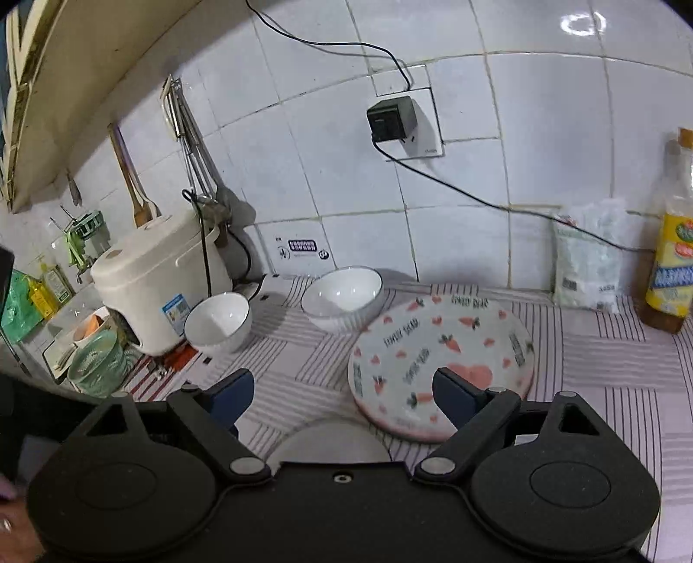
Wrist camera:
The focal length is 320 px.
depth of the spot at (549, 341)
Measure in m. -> 0.338 m
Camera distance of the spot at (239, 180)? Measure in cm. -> 55.4 cm
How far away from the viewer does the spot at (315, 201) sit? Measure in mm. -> 512 mm
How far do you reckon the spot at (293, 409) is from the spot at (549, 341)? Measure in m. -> 0.329 m
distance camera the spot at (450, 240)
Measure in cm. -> 44.9 cm
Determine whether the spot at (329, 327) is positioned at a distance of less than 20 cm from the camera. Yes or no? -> No
